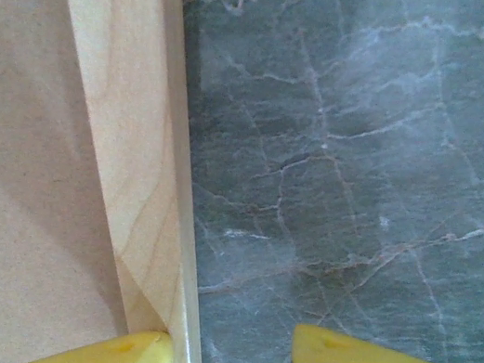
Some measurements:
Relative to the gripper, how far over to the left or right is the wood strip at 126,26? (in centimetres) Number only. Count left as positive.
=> 1.6
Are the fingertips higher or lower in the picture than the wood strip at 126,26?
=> lower
